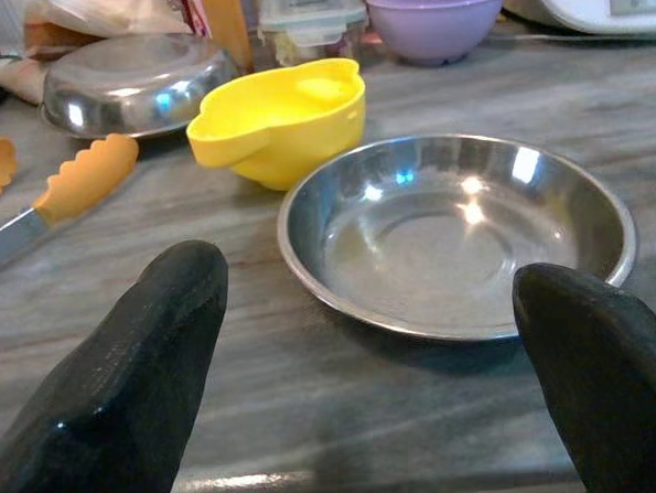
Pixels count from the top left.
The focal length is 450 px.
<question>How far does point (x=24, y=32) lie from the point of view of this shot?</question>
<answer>Roughly 17.5 in.</answer>
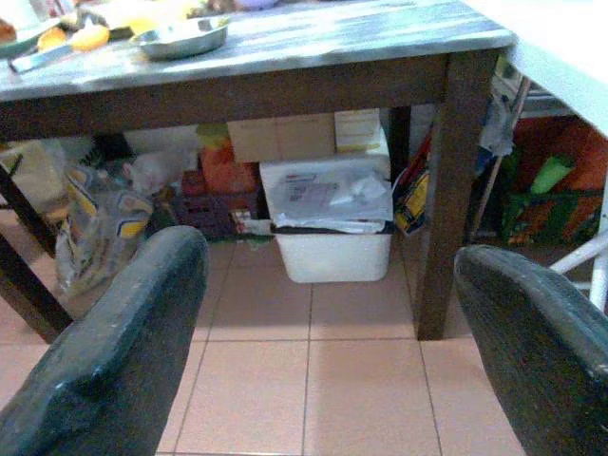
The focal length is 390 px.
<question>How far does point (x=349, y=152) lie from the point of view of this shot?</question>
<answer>Roughly 45.4 in.</answer>
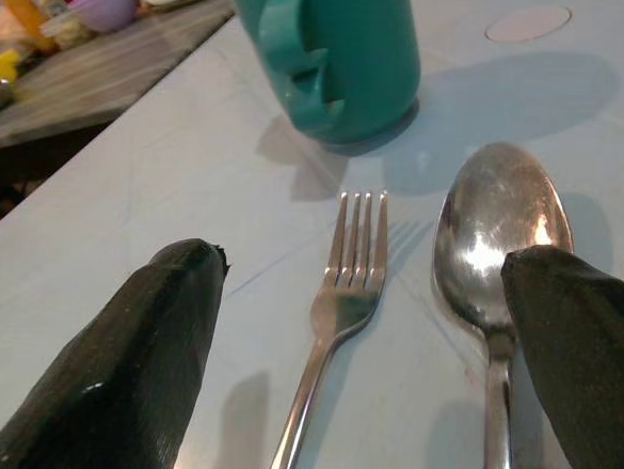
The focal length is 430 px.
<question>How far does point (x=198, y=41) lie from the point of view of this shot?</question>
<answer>Roughly 22.0 in.</answer>
